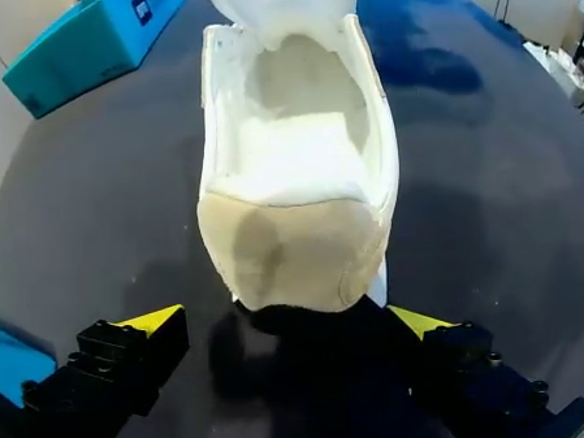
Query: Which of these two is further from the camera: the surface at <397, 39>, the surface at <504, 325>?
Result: The surface at <397, 39>.
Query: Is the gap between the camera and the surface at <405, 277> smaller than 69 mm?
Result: No.
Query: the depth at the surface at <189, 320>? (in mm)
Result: 169 mm.
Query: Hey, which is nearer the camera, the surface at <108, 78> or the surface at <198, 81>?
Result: The surface at <198, 81>.
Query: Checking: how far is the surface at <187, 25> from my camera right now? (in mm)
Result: 380 mm.
